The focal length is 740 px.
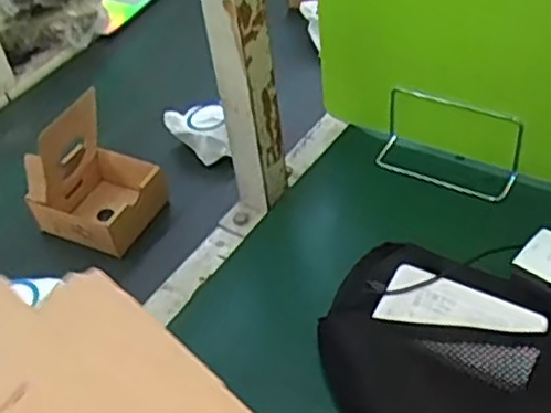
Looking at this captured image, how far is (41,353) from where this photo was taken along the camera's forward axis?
0.474m

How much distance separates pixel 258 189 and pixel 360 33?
0.220 meters

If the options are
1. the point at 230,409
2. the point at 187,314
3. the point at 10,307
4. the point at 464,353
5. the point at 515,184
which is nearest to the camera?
the point at 230,409

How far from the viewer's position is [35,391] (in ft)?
1.498

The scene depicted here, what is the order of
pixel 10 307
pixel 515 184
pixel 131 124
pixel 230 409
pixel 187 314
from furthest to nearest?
pixel 131 124 → pixel 515 184 → pixel 187 314 → pixel 10 307 → pixel 230 409

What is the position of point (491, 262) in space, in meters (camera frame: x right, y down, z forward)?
(0.202, 0.052, 0.687)

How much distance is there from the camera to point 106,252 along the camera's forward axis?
79.5cm

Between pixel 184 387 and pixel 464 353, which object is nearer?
pixel 184 387

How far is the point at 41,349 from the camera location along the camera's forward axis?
0.476 m

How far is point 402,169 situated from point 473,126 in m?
0.091

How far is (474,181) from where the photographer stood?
0.823 metres

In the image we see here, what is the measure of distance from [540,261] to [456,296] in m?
0.081

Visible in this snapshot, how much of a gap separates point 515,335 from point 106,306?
328 millimetres

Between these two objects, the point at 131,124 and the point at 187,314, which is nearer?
the point at 187,314

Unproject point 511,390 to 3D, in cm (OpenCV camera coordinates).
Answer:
(19.4, 15.1, 60.5)

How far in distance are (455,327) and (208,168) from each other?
15.02 inches

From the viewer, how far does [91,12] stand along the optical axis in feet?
3.645

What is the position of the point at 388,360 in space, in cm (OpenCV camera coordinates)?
(9.6, 13.1, 62.9)

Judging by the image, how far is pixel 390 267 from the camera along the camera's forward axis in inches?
27.24

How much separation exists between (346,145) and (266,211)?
0.141 metres

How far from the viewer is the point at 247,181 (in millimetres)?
795

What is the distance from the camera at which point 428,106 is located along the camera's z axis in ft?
2.628

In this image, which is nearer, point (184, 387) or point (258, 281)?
point (184, 387)
